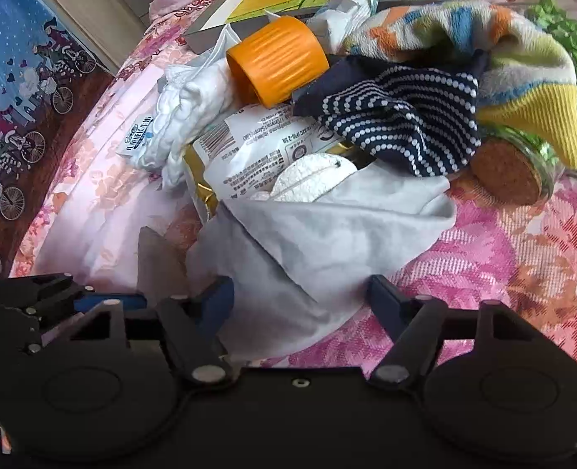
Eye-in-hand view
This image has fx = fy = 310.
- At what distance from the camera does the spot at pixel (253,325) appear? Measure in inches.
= 5.9
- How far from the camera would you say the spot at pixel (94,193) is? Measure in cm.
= 33.8
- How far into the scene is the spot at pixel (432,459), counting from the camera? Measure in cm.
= 3.4
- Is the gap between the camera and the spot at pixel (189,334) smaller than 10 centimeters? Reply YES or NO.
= YES.
